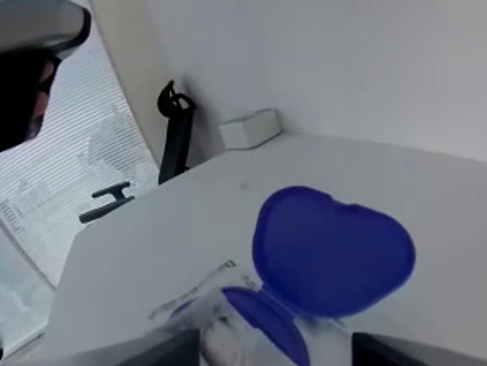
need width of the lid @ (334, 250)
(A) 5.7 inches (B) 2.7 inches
(B) 2.7 inches
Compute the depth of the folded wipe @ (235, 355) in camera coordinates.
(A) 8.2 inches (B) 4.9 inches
(B) 4.9 inches
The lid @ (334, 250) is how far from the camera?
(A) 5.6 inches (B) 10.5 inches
(A) 5.6 inches
